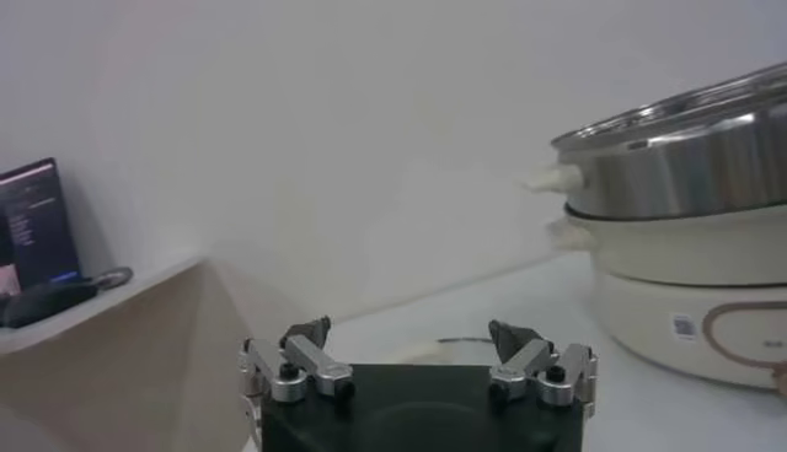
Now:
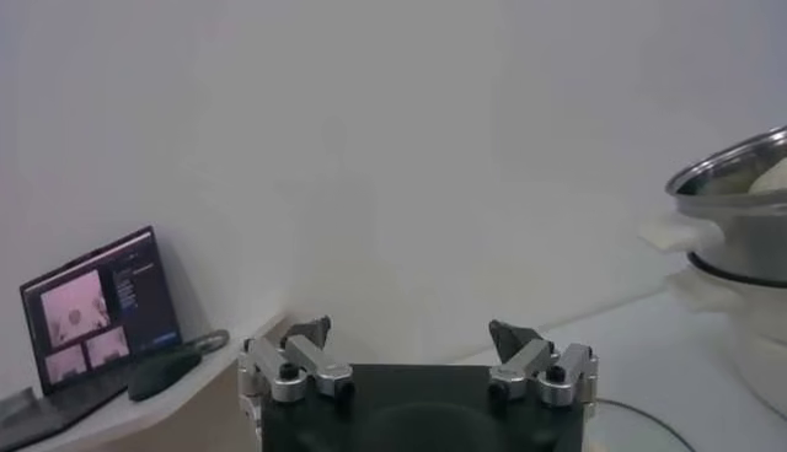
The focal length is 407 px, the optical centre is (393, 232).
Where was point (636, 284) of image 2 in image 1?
[538, 248]
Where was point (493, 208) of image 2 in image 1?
[413, 166]
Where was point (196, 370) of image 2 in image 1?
[86, 302]
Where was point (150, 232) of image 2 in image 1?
[52, 164]
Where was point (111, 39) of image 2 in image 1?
out of view
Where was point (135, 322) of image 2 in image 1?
[30, 259]
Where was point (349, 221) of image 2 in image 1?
[271, 169]
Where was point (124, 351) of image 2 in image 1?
[15, 291]
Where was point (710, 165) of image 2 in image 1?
[592, 131]
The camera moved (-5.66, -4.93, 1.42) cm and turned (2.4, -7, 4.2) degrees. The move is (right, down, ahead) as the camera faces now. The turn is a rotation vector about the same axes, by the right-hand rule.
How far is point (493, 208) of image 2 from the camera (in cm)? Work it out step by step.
In image 1: (413, 166)
Lens distortion: small
With the camera's turn undone = (413, 166) rotated by (-2.4, 7, -4.2) degrees = (459, 180)
Parallax in x = 459 - 493 = -34 px
Pixels from centre = 459 - 393 = 66 px
Depth = (focal length · move right - pixels from centre · move ahead) / parallax = (407 · (-5.66) - 66 · 1.42) / (-34) = (-2303.62 - 93.72) / (-34) = -2397.34 / (-34) = 70.5 cm
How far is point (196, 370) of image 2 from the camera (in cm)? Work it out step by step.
In image 1: (86, 302)
Lens distortion: small
With the camera's turn undone = (86, 302) rotated by (-2.4, 7, -4.2) degrees = (161, 333)
Parallax in y = 333 - 370 = -37 px
Pixels from centre = 333 - 232 = 101 px
Depth = (focal length · move down - pixels from centre · move ahead) / parallax = (407 · (-4.93) - 101 · 1.42) / (-37) = (-2006.51 - 143.42) / (-37) = -2149.93 / (-37) = 58.1 cm
